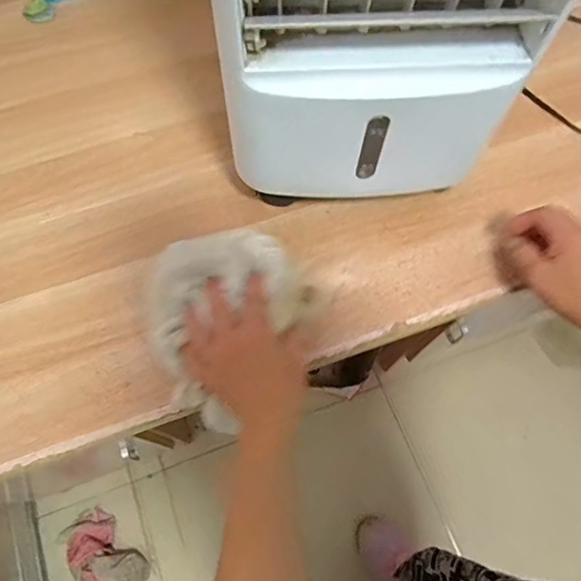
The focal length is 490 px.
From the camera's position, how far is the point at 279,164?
452 mm

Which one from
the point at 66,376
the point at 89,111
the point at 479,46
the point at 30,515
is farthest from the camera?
the point at 30,515

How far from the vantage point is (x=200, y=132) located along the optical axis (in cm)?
55.2

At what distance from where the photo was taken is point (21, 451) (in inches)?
16.86

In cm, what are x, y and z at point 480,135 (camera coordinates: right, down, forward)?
(19.8, -16.2, 52.1)

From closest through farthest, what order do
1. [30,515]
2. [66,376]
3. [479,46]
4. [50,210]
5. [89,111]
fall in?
[479,46] < [66,376] < [50,210] < [89,111] < [30,515]

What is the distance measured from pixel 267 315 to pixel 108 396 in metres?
0.17

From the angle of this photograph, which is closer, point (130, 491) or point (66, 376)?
point (66, 376)

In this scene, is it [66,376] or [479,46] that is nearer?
[479,46]

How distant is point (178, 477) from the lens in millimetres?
1095

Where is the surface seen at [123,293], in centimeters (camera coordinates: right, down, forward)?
(-16.6, 0.3, 48.0)

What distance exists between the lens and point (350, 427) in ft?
3.64

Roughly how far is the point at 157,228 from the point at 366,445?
2.566ft

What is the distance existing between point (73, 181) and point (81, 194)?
0.02 meters

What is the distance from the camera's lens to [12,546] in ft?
3.08

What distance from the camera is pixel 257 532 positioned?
0.33 metres

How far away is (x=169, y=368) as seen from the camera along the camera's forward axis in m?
0.45

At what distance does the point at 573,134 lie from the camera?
0.57 meters

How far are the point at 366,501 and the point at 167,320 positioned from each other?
0.81 metres

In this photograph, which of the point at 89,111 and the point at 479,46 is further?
the point at 89,111

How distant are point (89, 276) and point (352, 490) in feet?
2.72

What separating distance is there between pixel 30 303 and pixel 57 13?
1.297ft

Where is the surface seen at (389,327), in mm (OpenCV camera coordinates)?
(95, 36, 480)
